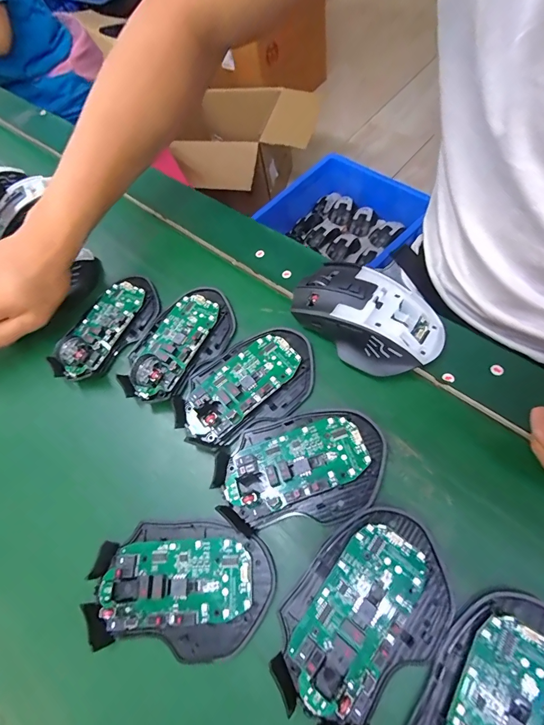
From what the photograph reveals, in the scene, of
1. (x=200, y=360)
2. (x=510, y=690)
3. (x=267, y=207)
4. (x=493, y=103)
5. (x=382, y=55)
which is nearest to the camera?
(x=510, y=690)

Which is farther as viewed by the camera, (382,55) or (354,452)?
(382,55)

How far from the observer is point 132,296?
34.4cm

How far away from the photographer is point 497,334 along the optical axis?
1.191 ft

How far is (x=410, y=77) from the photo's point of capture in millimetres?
1582

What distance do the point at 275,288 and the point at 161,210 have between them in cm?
16.6

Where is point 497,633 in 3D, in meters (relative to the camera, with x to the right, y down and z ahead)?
(0.118, 0.142, 0.190)

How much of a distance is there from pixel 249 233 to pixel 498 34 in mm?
225

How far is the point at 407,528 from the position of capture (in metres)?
0.220

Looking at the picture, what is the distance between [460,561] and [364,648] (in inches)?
2.89

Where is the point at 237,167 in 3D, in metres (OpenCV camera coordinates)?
(-0.110, -0.618, 1.143)

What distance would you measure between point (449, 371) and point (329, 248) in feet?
2.829

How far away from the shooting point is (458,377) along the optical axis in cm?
26.3

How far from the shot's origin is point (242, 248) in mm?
356

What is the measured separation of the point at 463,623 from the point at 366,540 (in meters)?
0.063

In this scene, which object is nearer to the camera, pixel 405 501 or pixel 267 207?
pixel 405 501

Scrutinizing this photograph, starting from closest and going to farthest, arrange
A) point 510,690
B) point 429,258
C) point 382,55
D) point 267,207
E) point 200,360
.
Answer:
point 510,690, point 200,360, point 429,258, point 267,207, point 382,55

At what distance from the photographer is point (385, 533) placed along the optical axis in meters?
0.220

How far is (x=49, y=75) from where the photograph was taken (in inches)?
30.34

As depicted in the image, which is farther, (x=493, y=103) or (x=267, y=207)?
(x=267, y=207)

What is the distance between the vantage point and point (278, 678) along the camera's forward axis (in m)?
0.191

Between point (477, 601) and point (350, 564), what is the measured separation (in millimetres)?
71

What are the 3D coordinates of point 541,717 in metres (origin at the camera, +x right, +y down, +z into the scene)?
(0.129, 0.170, 0.173)
